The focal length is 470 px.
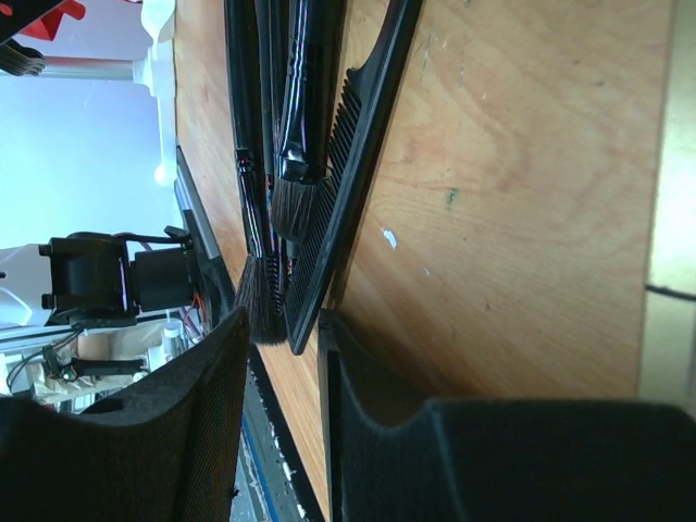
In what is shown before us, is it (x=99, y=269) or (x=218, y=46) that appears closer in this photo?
(x=218, y=46)

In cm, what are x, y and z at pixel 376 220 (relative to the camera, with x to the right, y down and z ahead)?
(0.6, -0.9, 10.8)

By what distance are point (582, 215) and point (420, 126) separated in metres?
0.04

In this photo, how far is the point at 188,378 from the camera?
84mm

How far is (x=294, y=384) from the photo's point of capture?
0.655ft

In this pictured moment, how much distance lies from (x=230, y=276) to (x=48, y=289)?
166 mm

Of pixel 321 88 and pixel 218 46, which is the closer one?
pixel 321 88

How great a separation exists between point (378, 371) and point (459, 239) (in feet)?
0.10

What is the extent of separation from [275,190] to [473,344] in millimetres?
99

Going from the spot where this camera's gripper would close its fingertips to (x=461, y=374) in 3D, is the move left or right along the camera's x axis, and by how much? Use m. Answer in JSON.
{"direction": "right", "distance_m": 0.041}

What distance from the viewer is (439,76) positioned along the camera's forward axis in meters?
0.08

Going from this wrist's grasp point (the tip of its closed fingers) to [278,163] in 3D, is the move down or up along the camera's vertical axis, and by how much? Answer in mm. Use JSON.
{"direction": "up", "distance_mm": 50}

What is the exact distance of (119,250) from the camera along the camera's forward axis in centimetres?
42.6

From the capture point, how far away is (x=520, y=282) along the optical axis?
0.228 feet

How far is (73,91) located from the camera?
599mm

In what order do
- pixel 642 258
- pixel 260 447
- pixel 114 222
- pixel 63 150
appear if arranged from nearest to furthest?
pixel 642 258 → pixel 260 447 → pixel 63 150 → pixel 114 222

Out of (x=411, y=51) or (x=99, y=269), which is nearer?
(x=411, y=51)

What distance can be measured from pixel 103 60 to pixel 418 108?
21.71 inches

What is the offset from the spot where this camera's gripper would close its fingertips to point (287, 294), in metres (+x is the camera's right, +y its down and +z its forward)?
(-0.003, -0.006, 0.027)

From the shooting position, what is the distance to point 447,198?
0.08m

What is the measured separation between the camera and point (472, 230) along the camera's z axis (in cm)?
7.8

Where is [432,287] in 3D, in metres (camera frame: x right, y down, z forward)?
(0.016, 0.005, 0.091)

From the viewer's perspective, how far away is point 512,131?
67 mm

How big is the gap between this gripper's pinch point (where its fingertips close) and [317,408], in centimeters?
4.4

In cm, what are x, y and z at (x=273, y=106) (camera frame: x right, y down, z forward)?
(-2.6, -5.3, 15.8)

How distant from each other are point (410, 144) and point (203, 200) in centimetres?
36.3

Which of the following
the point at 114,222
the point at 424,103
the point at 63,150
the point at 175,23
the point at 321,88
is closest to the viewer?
the point at 424,103
